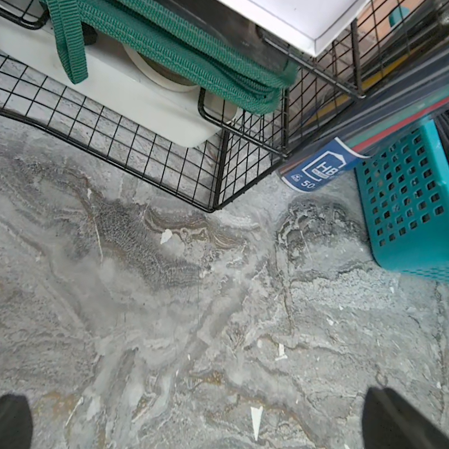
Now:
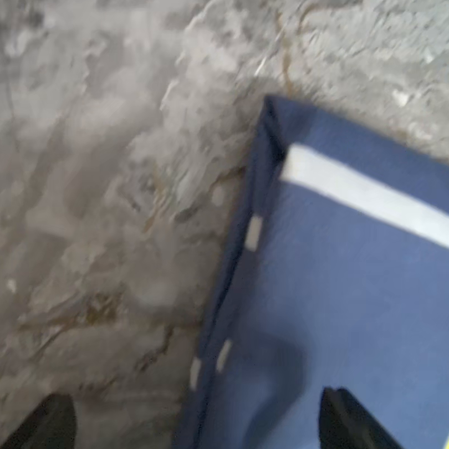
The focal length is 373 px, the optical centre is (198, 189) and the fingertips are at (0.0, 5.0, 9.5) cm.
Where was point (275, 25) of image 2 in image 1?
[281, 283]
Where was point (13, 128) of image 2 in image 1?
[197, 300]
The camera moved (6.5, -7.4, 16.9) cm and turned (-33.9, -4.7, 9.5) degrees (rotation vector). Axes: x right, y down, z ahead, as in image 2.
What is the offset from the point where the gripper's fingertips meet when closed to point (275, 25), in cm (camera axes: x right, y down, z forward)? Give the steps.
Same point in image 1: (281, 283)
Lens distortion: small
With the camera's turn undone = (281, 283) rotated by (33.9, 4.7, -9.5) degrees = (315, 36)
Shift in x = 315 - 275 = 40 px
Pixels from centre = 315 - 198 = 117 px
Depth = (focal length * move right - pixels from centre * move ahead) / shift = (373 * 6.5 - 117 * 16.9) / 40 = (2424.5 - 1977.3) / 40 = 447.2 / 40 = 11.2 cm
Right of the camera ≈ 2.3 cm
Down from the camera ≈ -4.6 cm
Offset = (right, down, depth) - fingertips = (2.3, -4.6, 11.2) - (0.0, 5.0, 9.5) = (2.3, -9.6, 1.7) cm
If I closed now, would that point be between the fingertips? no
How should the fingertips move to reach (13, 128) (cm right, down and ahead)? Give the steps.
Same point in image 1: (197, 300)
Lens distortion: small
With the camera's turn undone = (197, 300) rotated by (33.9, 4.7, -9.5) degrees = (228, 69)
Shift in x = 228 - 13 = 215 px
Pixels from centre = 228 - 198 = 30 px
Depth = (focal length * move right - pixels from centre * move ahead) / shift = (373 * 6.5 - 30 * 16.9) / 215 = (2424.5 - 507) / 215 = 1917.5 / 215 = 8.9 cm
Right of the camera = (x - centre x) * depth / focal length = (13 - 198) * 8.9 / 373 = -4.4 cm
Down from the camera = (y - centre y) * depth / focal length = (128 - 189) * 8.9 / 373 = -1.5 cm
Offset = (right, down, depth) - fingertips = (-4.4, -1.5, 8.9) - (0.0, 5.0, 9.5) = (-4.4, -6.5, -0.6) cm
If I closed now, would that point be between the fingertips? no
